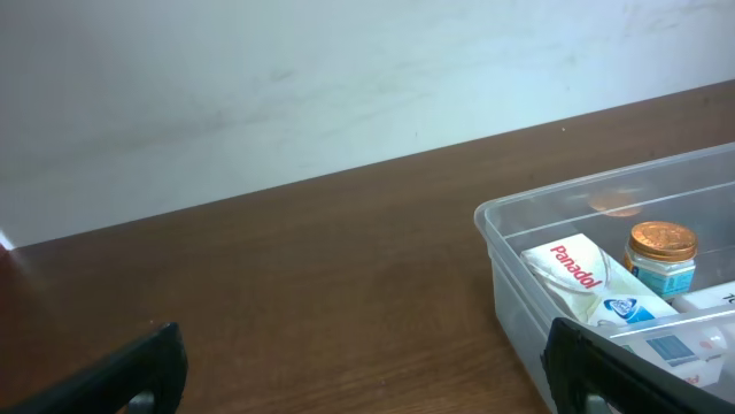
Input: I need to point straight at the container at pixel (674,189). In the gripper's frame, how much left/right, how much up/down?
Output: Go 24.2 cm to the right and 4.3 cm down.
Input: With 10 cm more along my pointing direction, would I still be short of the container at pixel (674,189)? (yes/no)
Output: Yes.
